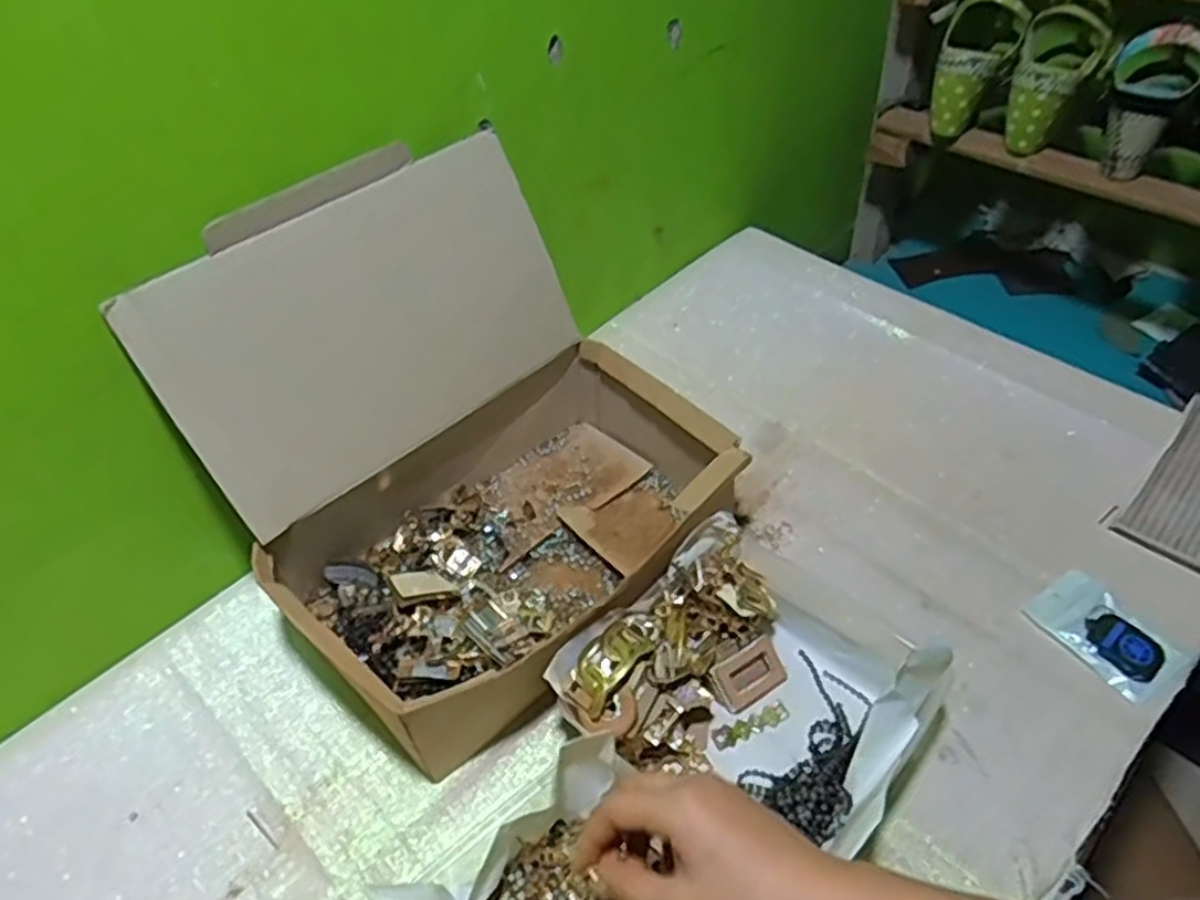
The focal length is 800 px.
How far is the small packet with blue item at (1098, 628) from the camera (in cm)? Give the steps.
Opposite edges: (1044, 588), (1167, 684)
True span: about 11.9 cm
Apparent span = sqrt((1167 - 1044)^2 + (684 - 588)^2) = 156 px
Depth = focal length * true span / apparent span = 800 * 11.9 / 156 = 61.0 cm
